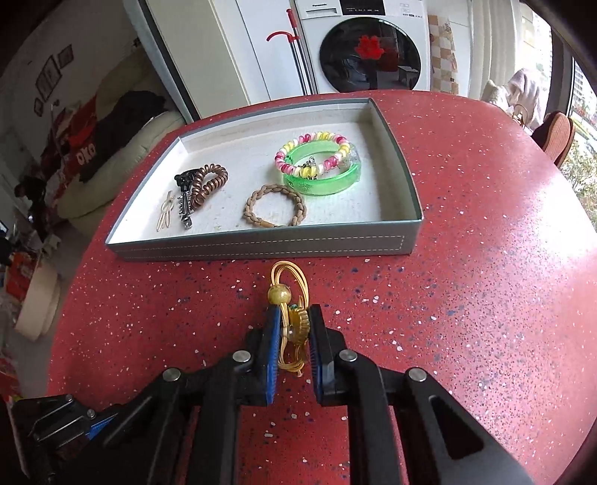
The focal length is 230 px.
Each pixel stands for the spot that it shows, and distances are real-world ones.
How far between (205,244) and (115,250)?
12.9 centimetres

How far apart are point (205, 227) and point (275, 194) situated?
7.2cm

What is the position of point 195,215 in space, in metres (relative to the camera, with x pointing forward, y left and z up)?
(0.219, 0.099, 0.040)

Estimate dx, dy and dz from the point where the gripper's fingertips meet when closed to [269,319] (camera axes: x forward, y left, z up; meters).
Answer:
(-0.024, 0.012, 0.006)

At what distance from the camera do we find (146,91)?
86.3 cm

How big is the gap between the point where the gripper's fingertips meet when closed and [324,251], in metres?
0.05

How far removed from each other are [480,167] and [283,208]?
22.3cm

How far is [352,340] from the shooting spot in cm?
12.7

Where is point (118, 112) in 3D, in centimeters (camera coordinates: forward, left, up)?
(79.2, 94.2, 77.1)

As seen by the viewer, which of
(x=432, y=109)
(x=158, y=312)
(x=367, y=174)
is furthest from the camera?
(x=432, y=109)

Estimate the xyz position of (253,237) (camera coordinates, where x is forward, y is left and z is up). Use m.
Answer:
(0.150, 0.025, 0.011)

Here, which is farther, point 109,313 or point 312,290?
point 109,313

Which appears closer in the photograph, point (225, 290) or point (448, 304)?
point (448, 304)

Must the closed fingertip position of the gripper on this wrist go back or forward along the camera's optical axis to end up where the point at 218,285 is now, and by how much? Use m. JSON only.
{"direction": "forward", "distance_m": 0.042}

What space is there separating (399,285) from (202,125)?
466 millimetres

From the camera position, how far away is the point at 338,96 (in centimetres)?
32.9

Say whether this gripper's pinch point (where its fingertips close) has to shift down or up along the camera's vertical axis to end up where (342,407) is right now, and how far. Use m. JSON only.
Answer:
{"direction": "down", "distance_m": 0.049}

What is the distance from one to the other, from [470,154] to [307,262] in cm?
23.3

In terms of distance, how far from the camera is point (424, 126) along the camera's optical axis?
0.762 feet

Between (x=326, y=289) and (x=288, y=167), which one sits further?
(x=288, y=167)

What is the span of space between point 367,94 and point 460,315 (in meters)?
0.38

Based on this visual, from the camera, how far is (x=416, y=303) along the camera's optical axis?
129 mm

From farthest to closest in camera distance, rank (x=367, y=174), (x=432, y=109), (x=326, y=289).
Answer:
(x=432, y=109) → (x=367, y=174) → (x=326, y=289)

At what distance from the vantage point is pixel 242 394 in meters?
0.06

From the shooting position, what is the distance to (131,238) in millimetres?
224

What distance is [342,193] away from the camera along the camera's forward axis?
0.615 feet

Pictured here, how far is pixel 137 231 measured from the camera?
0.23 metres
